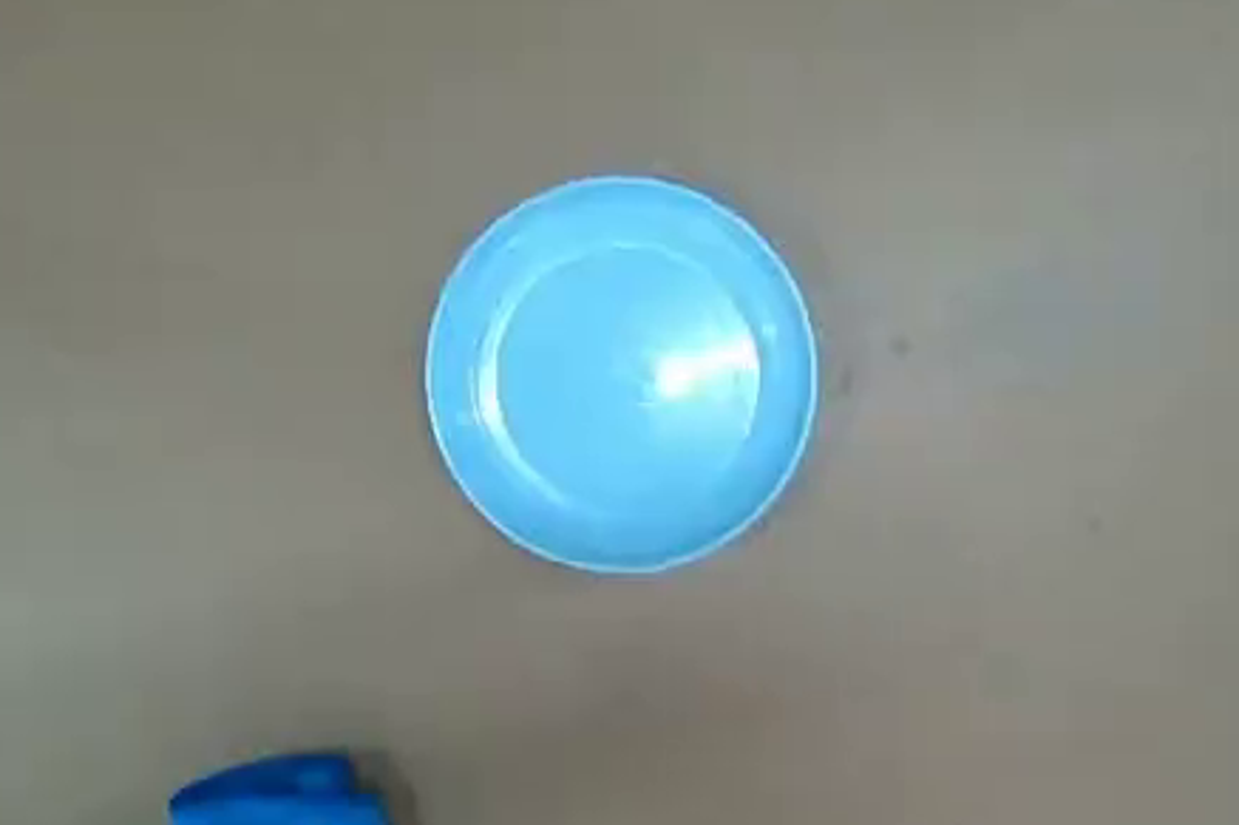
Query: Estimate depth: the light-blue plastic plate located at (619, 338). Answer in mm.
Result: 566 millimetres
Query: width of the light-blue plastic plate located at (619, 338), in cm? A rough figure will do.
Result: 20 centimetres
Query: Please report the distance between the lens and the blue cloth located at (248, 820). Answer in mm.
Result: 552 millimetres
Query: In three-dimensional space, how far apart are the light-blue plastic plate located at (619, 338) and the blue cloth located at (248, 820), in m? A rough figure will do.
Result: 0.31 metres
